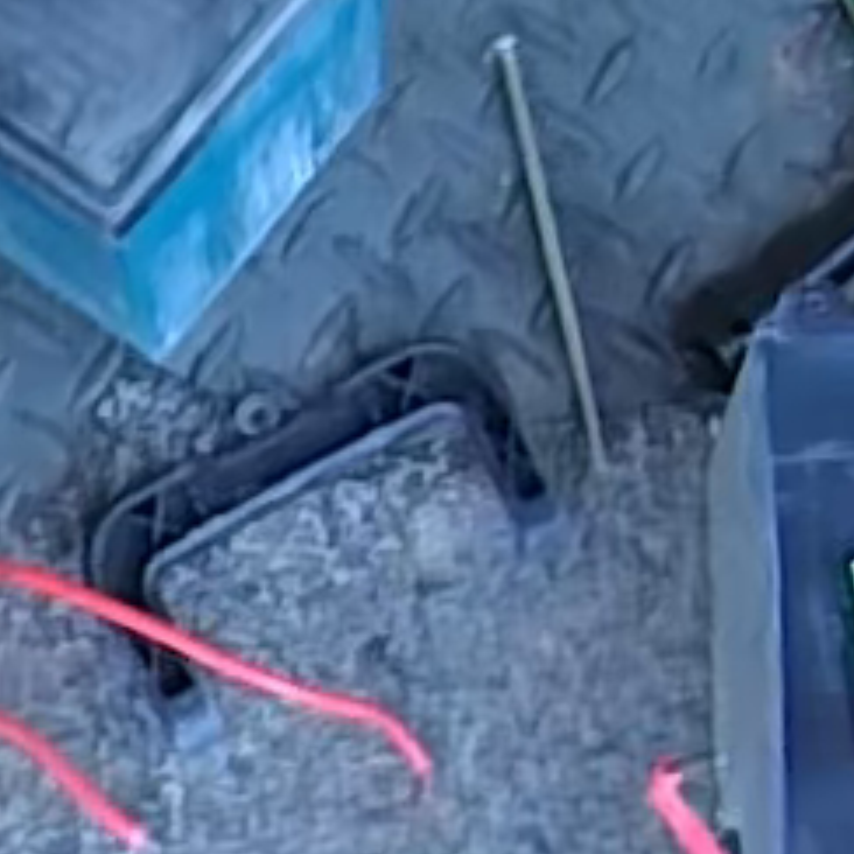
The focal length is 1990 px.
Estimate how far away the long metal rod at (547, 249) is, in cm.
52.9
